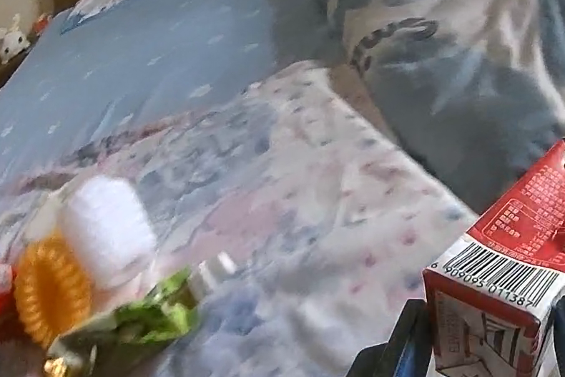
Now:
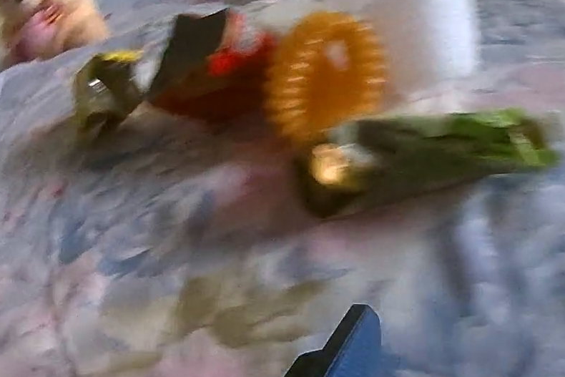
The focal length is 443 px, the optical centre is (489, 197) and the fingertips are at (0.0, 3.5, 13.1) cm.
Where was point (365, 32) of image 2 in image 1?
[54, 257]
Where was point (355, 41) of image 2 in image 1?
[51, 266]
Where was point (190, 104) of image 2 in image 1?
out of view
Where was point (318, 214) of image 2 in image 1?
out of view
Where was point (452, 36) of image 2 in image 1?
[112, 231]
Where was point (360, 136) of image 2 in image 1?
[68, 347]
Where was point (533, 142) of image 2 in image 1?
[186, 304]
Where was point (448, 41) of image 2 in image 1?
[112, 237]
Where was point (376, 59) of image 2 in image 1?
[69, 275]
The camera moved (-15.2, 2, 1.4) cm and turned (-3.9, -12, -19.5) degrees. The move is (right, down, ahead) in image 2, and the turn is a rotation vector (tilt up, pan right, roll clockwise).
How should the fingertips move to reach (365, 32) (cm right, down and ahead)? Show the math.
In image 1: (54, 257)
Lens distortion: too large to triangulate
Depth by eye ≈ 19.4 cm
Right of the camera ≈ -5.9 cm
Down from the camera ≈ -7.8 cm
From the fingertips = (right, down, depth) − fingertips = (-5.9, -7.8, 19.4) − (0.0, 3.5, 13.1) = (-5.9, -11.3, 6.3) cm
Between the fingers? no
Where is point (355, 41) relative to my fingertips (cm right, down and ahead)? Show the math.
In image 1: (51, 266)
Lens distortion: too large to triangulate
Depth by eye ≈ 19.2 cm
Right of the camera ≈ -6.3 cm
Down from the camera ≈ -7.3 cm
From the fingertips = (right, down, depth) − fingertips = (-6.3, -7.3, 19.2) − (0.0, 3.5, 13.1) = (-6.3, -10.8, 6.1) cm
Between the fingers? no
